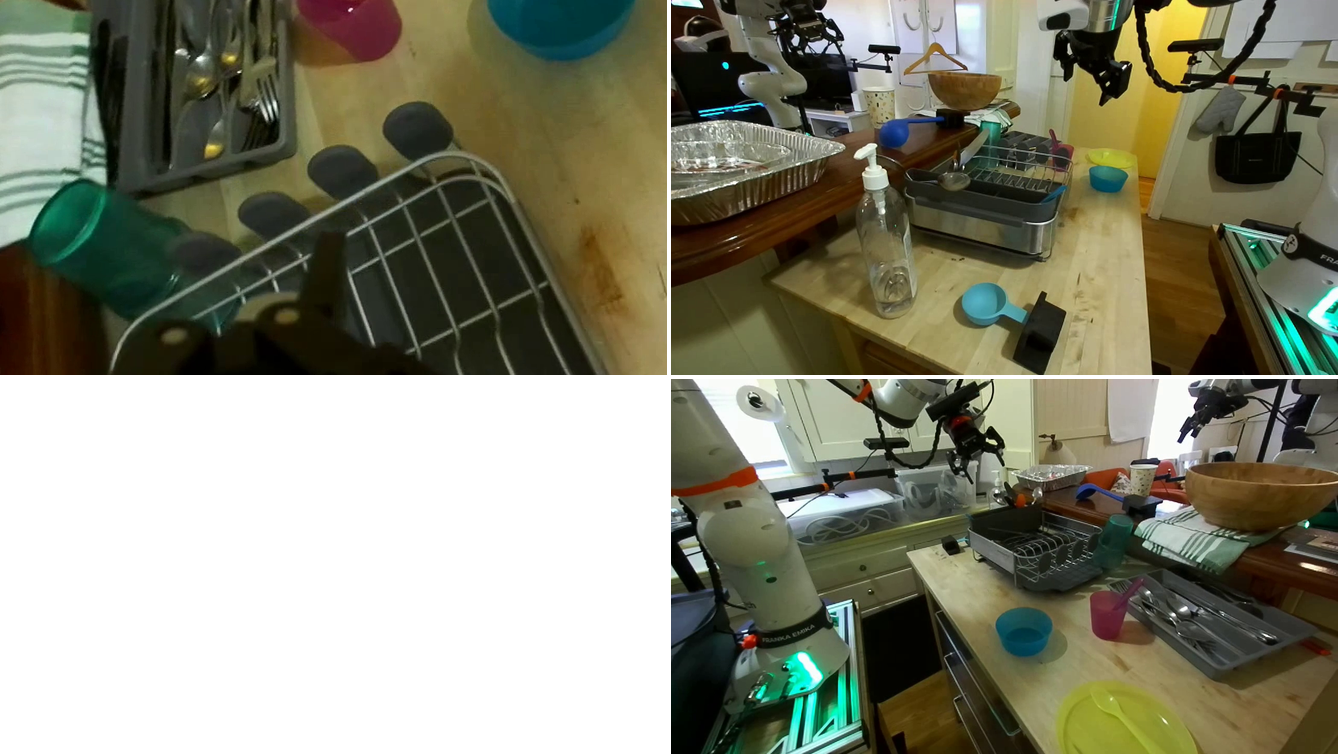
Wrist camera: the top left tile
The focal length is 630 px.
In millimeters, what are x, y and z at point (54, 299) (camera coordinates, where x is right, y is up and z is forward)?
(-204, -83, 485)

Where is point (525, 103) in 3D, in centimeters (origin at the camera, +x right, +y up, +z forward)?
(15.9, 6.9, 50.6)

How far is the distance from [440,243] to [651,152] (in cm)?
17.1

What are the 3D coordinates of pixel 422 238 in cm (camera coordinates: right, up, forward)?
(6.7, -3.8, 46.1)

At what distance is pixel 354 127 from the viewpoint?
0.581m

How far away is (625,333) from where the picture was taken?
42.1 centimetres

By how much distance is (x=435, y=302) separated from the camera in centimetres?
44.2

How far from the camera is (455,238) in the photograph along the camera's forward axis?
44.9cm

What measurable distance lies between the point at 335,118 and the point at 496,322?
26.5cm

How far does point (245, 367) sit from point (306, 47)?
1.809 feet

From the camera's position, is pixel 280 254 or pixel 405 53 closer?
pixel 280 254

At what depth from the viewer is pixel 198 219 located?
631 mm

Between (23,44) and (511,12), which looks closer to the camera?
(511,12)

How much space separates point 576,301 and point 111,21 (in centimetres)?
57.5

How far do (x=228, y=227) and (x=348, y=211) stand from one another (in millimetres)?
176

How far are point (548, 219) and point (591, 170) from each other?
51 mm

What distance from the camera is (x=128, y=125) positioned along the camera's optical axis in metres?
0.661

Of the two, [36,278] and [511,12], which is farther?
[511,12]

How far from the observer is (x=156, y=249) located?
472 millimetres

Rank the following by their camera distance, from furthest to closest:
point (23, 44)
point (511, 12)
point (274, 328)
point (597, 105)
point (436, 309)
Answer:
point (23, 44) → point (511, 12) → point (597, 105) → point (436, 309) → point (274, 328)

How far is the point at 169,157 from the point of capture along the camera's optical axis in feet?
2.139

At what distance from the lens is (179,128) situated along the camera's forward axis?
2.058 ft

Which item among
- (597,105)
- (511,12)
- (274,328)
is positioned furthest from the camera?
(511,12)
